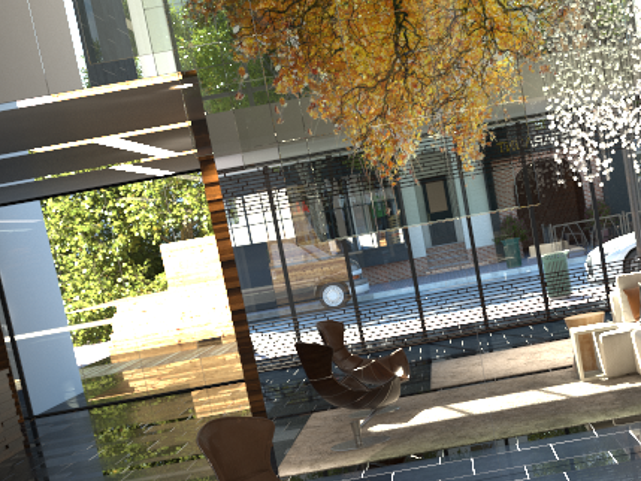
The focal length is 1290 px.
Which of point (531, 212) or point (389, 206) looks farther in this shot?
point (531, 212)

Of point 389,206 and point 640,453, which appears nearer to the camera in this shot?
point 389,206

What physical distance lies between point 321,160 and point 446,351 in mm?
1616

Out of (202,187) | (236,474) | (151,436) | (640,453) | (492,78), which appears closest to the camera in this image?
(236,474)

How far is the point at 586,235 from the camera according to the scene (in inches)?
315

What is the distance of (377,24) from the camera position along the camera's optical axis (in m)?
7.19

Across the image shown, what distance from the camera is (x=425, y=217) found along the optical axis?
7.18 m

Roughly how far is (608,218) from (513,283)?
71cm

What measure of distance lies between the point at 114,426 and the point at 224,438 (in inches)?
352

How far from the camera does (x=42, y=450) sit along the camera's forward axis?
1392 cm

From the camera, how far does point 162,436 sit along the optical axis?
13191 millimetres

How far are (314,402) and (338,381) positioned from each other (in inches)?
8.0

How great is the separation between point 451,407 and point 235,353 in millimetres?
9558

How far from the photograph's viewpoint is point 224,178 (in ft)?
26.9

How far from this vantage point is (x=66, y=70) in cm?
828

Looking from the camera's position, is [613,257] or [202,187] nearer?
[613,257]

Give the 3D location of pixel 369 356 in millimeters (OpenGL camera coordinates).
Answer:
(308, -728, -8150)

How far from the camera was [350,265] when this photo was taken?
8.14 m

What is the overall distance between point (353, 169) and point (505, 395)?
1.87m

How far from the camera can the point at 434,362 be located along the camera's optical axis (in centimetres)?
811

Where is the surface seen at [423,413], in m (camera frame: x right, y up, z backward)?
(0.65, -1.09, -8.12)

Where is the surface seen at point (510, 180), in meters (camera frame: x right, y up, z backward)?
(1.04, 0.33, -7.14)

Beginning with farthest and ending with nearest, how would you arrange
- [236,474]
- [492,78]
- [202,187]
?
[202,187] > [492,78] > [236,474]
